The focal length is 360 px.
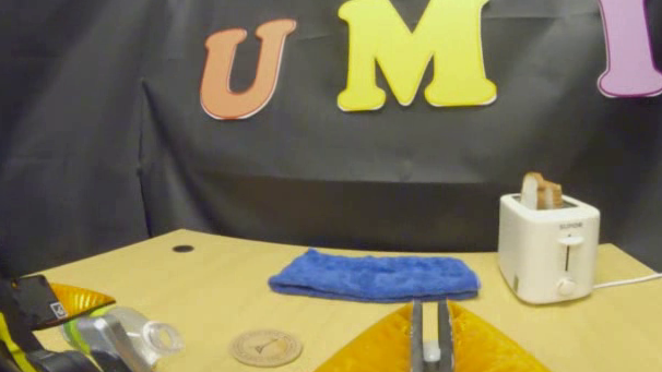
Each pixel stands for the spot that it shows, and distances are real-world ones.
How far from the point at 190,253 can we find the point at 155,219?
14.89 inches

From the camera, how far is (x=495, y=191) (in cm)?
60.5

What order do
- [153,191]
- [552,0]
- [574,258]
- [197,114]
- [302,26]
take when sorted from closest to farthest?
1. [574,258]
2. [552,0]
3. [302,26]
4. [197,114]
5. [153,191]

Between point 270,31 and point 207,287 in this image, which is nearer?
point 207,287

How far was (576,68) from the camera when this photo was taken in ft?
1.589

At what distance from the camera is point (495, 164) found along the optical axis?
1.955 ft

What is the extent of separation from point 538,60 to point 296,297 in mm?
642

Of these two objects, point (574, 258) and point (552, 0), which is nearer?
point (574, 258)

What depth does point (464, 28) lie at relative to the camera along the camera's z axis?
23.61 inches

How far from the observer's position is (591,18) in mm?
449

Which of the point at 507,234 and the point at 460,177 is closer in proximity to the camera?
the point at 507,234

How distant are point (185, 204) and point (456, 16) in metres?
0.921

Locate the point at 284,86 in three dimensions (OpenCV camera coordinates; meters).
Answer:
(-0.120, -0.262, 0.812)

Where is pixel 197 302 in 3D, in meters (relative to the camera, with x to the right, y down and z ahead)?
(-0.238, 0.222, 0.538)

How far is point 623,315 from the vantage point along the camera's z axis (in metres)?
0.308

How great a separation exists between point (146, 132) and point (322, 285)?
0.862 meters

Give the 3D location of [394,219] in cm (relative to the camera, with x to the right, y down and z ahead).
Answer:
(12.8, 8.0, 71.2)

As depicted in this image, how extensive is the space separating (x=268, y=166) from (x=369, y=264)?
14.59 inches

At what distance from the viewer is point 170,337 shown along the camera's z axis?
1.372ft

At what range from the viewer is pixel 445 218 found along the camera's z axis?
66.5 cm

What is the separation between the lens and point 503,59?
0.566 m

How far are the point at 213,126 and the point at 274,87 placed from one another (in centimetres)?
22.2

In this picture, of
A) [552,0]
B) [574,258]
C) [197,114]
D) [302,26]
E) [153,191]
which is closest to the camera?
[574,258]
